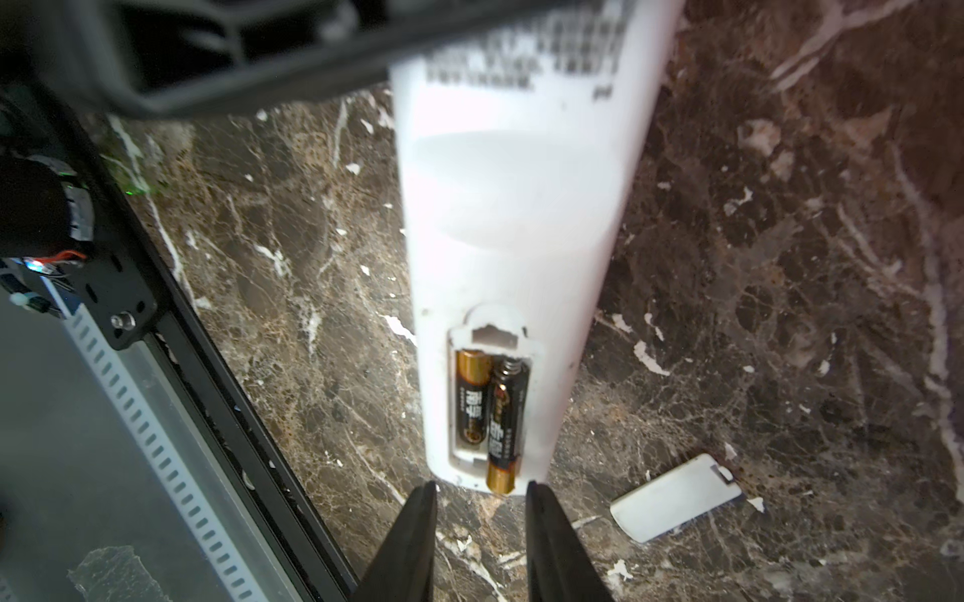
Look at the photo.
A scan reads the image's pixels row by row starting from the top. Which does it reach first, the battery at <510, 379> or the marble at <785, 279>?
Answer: the marble
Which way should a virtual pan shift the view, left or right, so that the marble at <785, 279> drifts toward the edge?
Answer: left
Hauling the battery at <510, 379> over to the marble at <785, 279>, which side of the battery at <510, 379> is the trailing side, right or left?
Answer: left
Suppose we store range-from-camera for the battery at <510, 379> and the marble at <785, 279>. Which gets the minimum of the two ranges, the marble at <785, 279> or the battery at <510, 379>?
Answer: the battery
